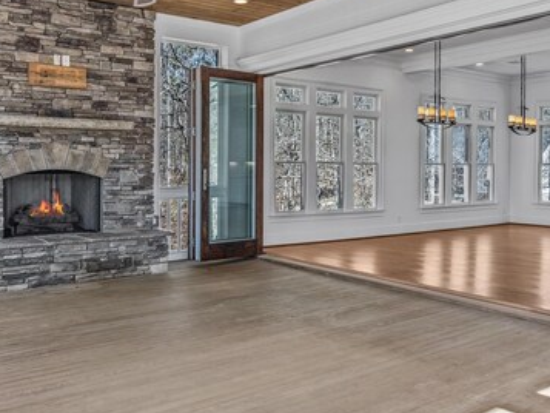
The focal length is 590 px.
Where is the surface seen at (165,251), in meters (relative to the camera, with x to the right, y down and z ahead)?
(-1.23, 0.50, 6.71)

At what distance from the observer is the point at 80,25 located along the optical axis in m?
6.43

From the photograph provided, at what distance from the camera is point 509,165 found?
12331mm

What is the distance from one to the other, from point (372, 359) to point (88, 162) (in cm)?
414

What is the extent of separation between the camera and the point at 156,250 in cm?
662

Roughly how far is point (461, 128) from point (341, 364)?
880 centimetres

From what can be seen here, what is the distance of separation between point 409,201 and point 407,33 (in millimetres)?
5391

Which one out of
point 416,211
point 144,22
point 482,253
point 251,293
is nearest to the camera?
point 251,293

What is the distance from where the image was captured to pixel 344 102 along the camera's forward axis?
946cm

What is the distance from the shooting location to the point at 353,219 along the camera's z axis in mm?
9661

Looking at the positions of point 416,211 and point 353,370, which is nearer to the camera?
point 353,370

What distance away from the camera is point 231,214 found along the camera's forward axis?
303 inches

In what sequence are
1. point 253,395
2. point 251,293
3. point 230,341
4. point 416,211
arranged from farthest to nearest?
1. point 416,211
2. point 251,293
3. point 230,341
4. point 253,395

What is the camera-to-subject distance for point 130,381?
3.37 meters

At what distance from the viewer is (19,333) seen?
4299mm

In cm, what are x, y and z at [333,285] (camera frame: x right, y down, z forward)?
(59, 79, 603)

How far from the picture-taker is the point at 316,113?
9110 mm

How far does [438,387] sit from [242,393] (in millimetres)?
1058

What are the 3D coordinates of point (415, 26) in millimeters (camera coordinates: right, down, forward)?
(1273, -1631, 5264)

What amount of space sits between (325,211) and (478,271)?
9.94 feet

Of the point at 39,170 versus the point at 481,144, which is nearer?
the point at 39,170

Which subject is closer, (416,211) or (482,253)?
(482,253)

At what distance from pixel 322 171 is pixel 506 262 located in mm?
3093
